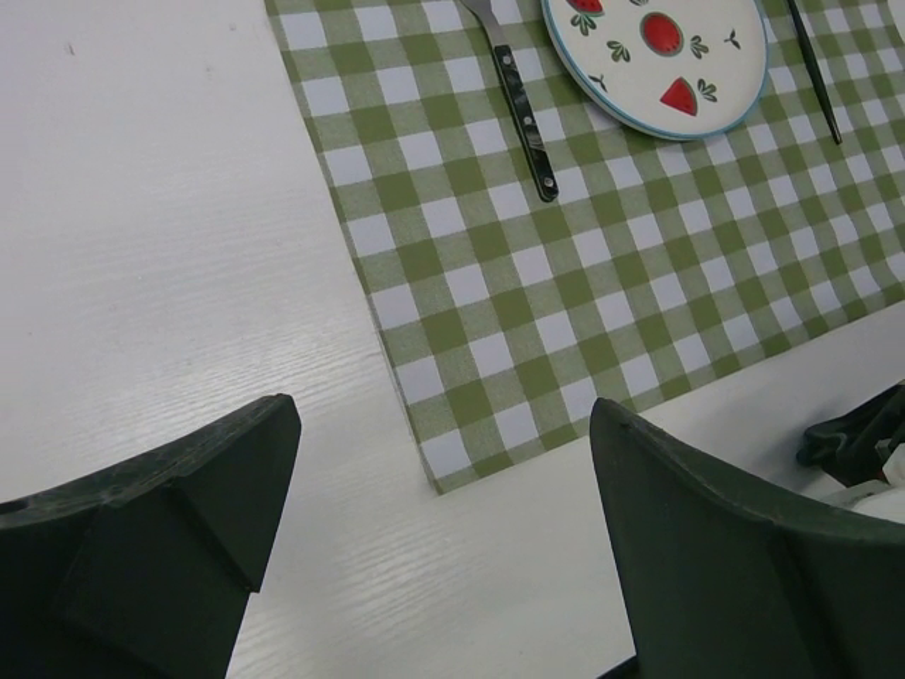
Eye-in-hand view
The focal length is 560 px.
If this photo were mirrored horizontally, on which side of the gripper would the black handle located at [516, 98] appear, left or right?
left

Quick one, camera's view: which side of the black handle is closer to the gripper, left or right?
left

